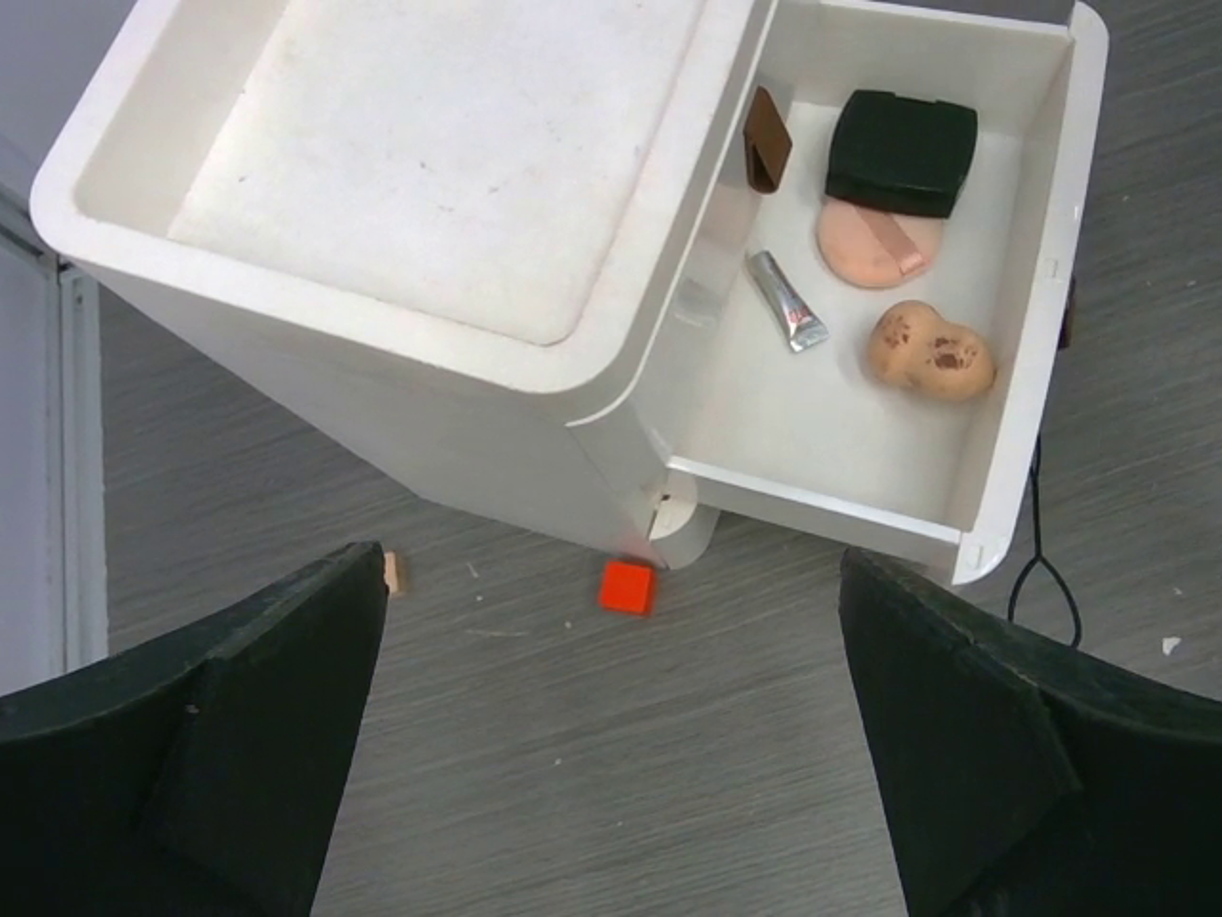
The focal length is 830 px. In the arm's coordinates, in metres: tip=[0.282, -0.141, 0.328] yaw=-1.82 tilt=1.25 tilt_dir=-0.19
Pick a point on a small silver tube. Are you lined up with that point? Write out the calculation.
Small silver tube: at (800, 325)
Going straight down, the gripper lands at: (718, 709)
Offset right in the image ≈ 0.053 m
Offset up in the image ≈ 0.168 m
Image right, in the arm's axes = (cos(yaw), sin(yaw)) = (cos(-1.82), sin(-1.82)) = (-0.247, -0.969)
Image up, in the arm's axes = (-sin(yaw), cos(yaw)) = (0.969, -0.247)
Move = offset right × image right + offset up × image up = 0.053 × (-0.247, -0.969) + 0.168 × (0.969, -0.247) = (0.150, -0.093) m
Goal = tip + move = (0.282, -0.141) + (0.150, -0.093) = (0.432, -0.234) m
Distance to move = √(0.150² + (-0.093)²) = 0.176 m
Lined up (within 0.02 m)? 0.176 ≥ 0.02, so no
